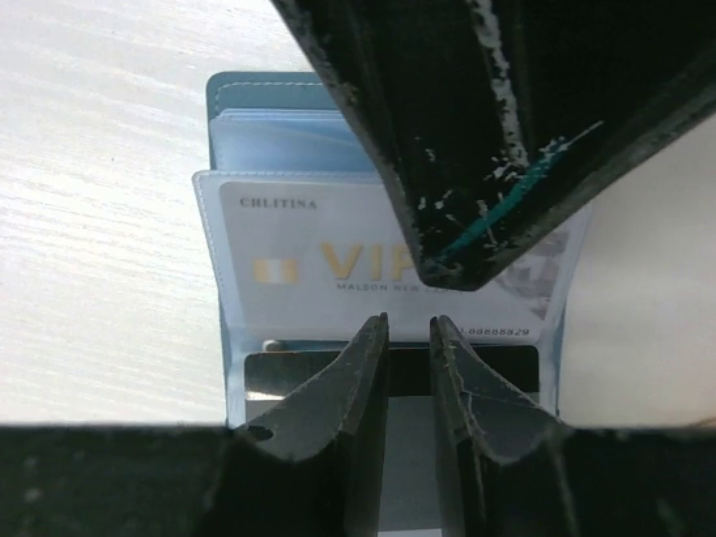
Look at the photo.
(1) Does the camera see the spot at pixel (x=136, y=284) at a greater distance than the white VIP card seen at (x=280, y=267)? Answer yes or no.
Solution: Yes
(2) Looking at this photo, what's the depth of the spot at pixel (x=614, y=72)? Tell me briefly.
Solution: Somewhere near 6.5cm.
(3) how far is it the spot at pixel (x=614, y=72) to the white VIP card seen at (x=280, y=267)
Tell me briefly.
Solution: I get 9.0cm.
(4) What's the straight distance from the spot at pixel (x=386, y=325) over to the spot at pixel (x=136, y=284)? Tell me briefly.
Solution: Somewhere around 8.0cm.
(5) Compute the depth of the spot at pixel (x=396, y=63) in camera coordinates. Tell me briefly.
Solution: Approximately 7.5cm.
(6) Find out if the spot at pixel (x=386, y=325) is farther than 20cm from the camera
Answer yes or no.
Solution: No
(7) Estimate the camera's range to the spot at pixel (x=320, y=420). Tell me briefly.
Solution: It's roughly 8.1cm from the lens.
